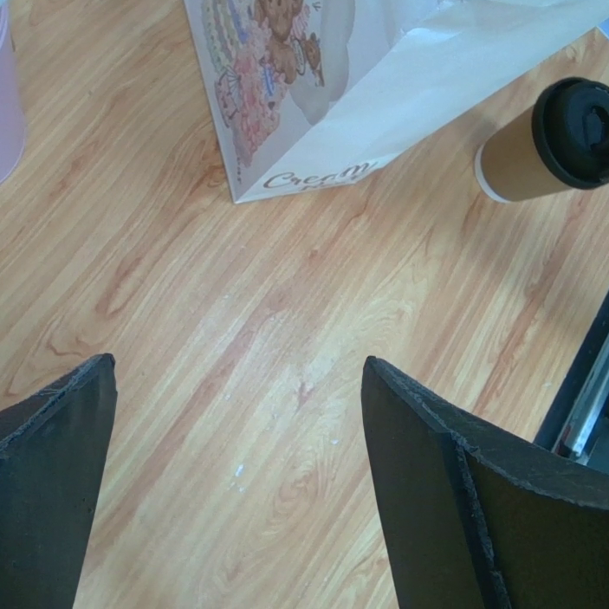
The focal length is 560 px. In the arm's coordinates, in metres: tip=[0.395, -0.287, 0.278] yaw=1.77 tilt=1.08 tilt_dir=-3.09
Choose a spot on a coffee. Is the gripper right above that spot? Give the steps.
Coffee: pixel (517, 161)
Going straight down, the gripper lands at: (139, 393)
Gap right in the image ≈ 0.290 m
Gap up in the image ≈ 0.189 m
Image right, in the arm's axes = (cos(yaw), sin(yaw)) = (cos(1.77), sin(1.77)) = (-0.198, 0.980)
Image up, in the arm's axes = (-sin(yaw), cos(yaw)) = (-0.980, -0.198)
Move = gap right * image right + gap up * image up = 0.290 * (-0.198, 0.980) + 0.189 * (-0.980, -0.198) = (-0.243, 0.247) m
New position = tip + move = (0.395, -0.287) + (-0.243, 0.247) = (0.152, -0.040) m
Distance to move = sqrt((-0.243)^2 + 0.247^2) = 0.346 m
Lined up (within 0.02 m)? 0.346 >= 0.02, so no
